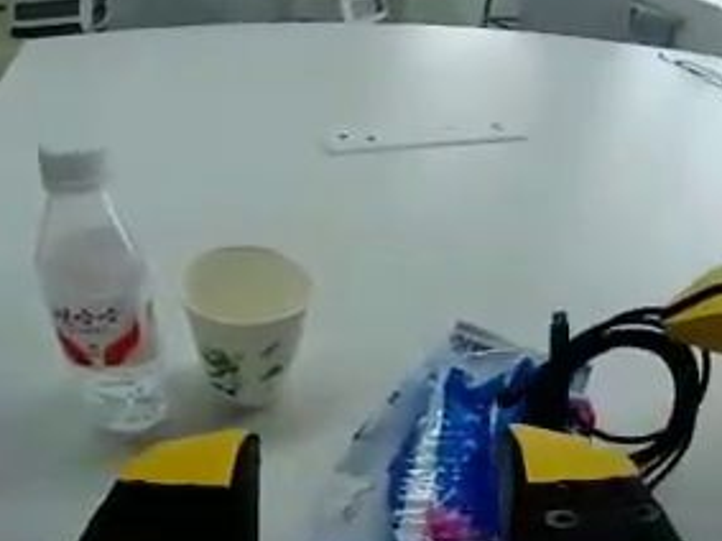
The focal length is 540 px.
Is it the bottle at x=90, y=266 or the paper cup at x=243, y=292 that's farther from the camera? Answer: Probably the paper cup.
